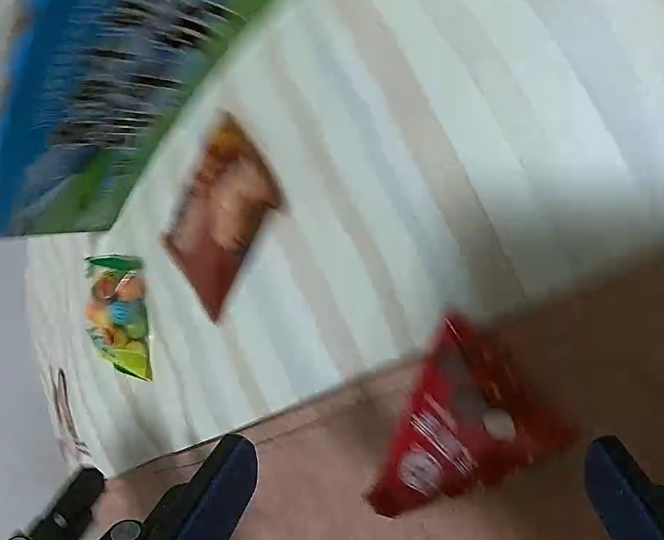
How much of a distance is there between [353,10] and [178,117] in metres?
0.137

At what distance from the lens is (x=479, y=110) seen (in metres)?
0.137

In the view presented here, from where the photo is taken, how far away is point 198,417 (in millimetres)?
278

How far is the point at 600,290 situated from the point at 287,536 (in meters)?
0.232

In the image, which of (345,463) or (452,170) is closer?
(452,170)

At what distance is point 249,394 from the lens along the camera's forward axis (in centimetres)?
23.6

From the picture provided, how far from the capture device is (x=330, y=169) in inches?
7.24

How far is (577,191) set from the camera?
0.384 feet

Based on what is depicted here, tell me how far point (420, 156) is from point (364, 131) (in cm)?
2.9

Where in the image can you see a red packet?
(465, 426)

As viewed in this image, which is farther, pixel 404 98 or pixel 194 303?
pixel 194 303

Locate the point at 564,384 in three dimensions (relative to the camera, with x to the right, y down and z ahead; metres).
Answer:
(0.076, 0.037, 0.128)

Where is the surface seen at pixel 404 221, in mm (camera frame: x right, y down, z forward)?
(27, -18, 163)

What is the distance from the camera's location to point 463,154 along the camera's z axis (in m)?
0.143

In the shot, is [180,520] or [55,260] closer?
[180,520]

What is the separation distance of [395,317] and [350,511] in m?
0.111

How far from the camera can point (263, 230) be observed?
21.3 cm

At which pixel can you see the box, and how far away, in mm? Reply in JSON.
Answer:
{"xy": [137, 48], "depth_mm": 190}

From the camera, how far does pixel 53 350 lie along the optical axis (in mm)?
468
